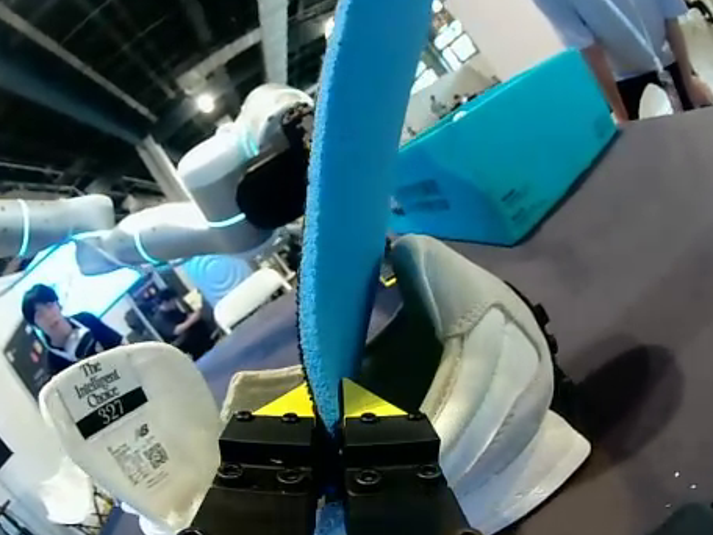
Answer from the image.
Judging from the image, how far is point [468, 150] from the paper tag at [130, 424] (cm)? Approx. 32.5 centimetres
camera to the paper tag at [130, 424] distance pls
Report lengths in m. Approx. 0.105 metres
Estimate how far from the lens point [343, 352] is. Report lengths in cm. Approx. 10.4 centimetres
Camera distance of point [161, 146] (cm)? Approx. 538.2 centimetres
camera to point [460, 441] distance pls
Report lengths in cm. Approx. 9.8 centimetres
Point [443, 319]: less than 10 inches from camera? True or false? True
